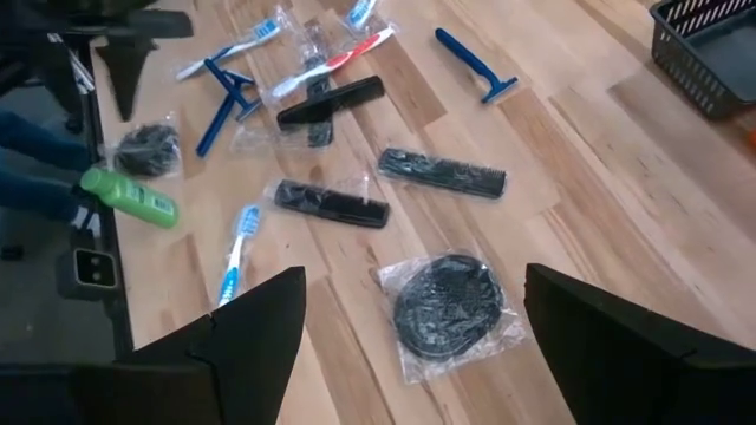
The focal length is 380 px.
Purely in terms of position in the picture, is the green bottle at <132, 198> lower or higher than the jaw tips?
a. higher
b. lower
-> a
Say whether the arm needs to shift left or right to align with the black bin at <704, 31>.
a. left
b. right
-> b
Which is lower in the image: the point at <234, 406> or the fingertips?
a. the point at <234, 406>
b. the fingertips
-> a
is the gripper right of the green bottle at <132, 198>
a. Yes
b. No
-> a
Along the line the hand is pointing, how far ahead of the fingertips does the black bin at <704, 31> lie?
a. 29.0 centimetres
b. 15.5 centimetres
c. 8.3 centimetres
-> a
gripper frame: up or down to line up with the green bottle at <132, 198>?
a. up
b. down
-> b
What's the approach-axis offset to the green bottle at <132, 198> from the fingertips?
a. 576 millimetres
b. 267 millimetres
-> b
